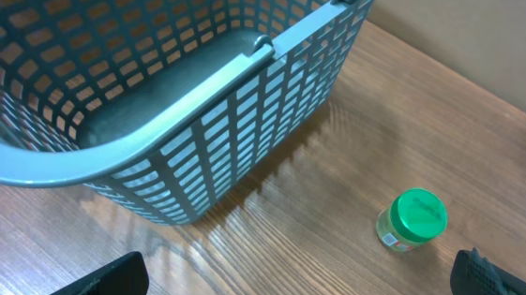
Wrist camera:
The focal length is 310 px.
Which way must the grey basket at pixel (161, 83) move to reach the jar, left or right?
Right.
Is the 51 millimetres opening of the gripper wide enough for the jar? Yes or no?
No.
Moving the jar toward the grey basket at pixel (161, 83): up or down, as seen in the picture?
Up.
